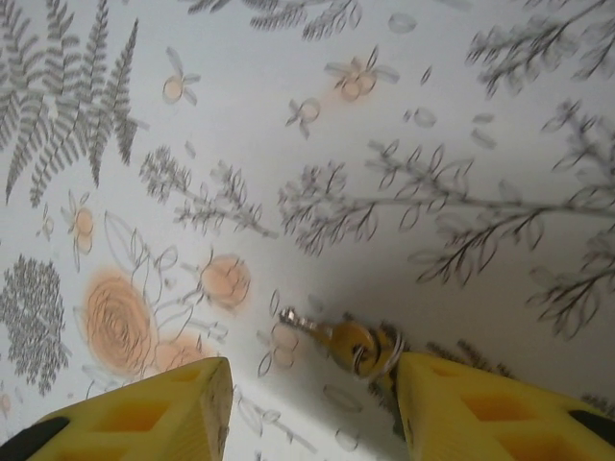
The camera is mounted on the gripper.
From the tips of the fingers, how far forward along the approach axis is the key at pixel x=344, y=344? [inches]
0.3 in
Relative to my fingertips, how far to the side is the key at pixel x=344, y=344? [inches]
Right 0.3 in
